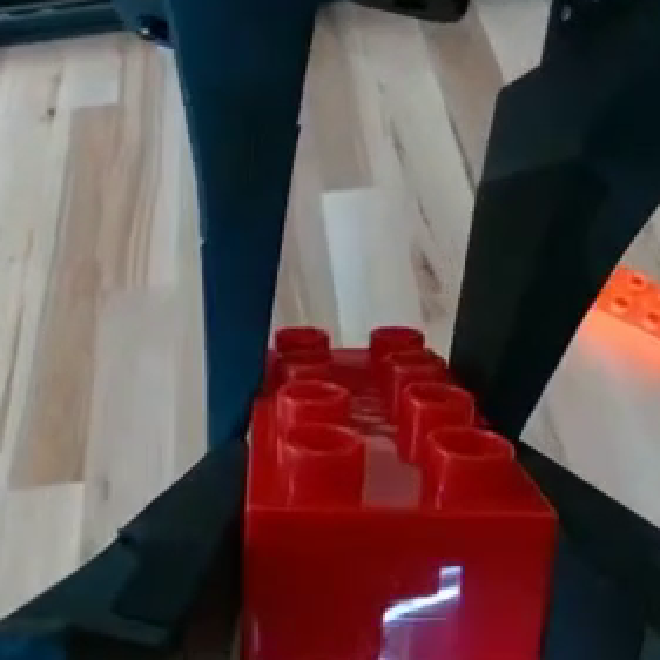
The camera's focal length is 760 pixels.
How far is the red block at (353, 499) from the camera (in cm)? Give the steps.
Real size ≈ 3.2 cm
Edge pixels: (248, 498), (546, 501)
Apparent size = sqrt((546 - 248)^2 + (501 - 498)^2) = 298 px
Distance = focal length * real size / apparent size = 760 * 3.2 / 298 = 8.2 cm
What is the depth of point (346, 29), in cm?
56.0
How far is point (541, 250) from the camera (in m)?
0.104
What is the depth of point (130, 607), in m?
0.061
